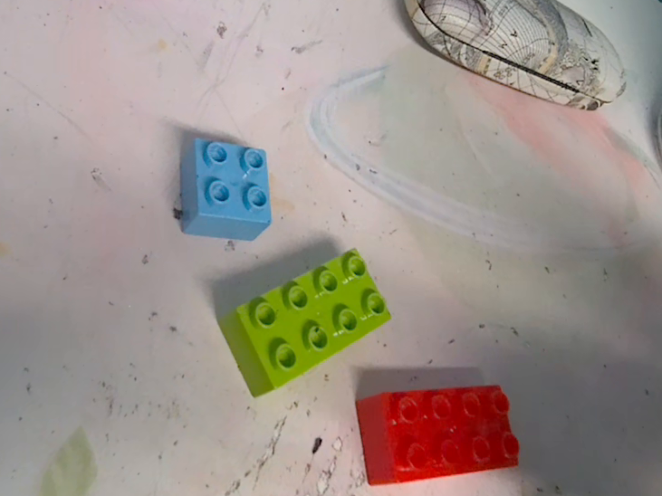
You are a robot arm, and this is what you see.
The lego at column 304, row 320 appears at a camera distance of 23.9 centimeters.
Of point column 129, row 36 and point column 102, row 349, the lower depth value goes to point column 102, row 349.
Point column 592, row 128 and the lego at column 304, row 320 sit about 27.7 centimeters from each other.
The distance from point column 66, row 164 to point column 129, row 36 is 6.8 centimeters.
